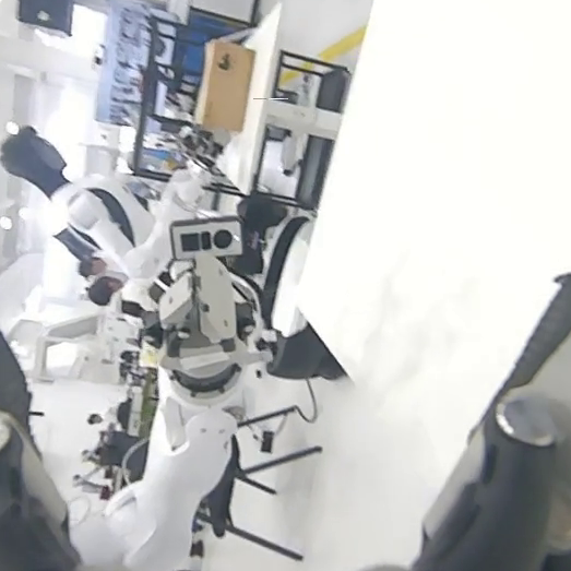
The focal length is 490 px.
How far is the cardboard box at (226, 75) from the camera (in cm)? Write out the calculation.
Physical size ≈ 32.1 cm
Endpoints: (217, 129), (232, 43)
Size in pixels = √((232 − 217)² + (129 − 43)²) = 87 px
Distance = focal length × physical size / size in pixels = 490 × 32.1 / 87 = 180.8 cm
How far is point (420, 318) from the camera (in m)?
0.453
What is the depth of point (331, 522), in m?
2.313
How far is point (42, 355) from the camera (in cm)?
534.3
